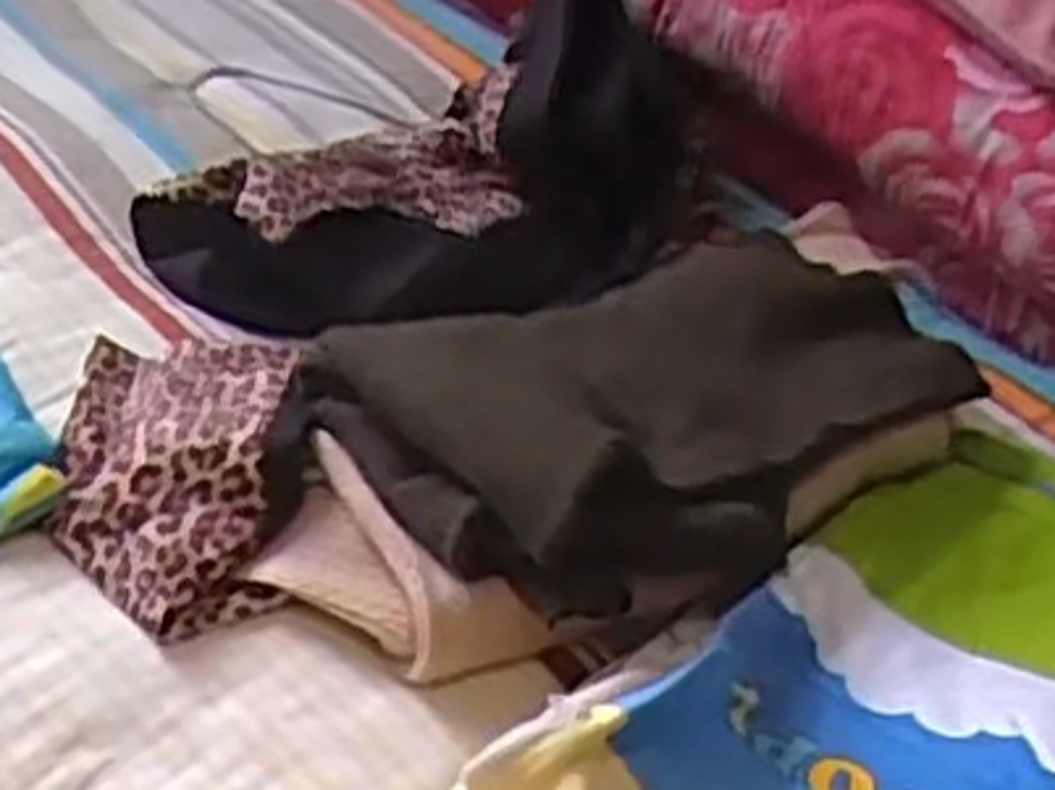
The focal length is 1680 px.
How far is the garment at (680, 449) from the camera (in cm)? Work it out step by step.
Opposite edges: (380, 500), (971, 359)
Real size ≈ 29.1 cm
Apparent size = sqrt((971 - 380)^2 + (500 - 359)^2) = 608 px
Distance = focal length * real size / apparent size = 1680 * 29.1 / 608 = 80.4 cm
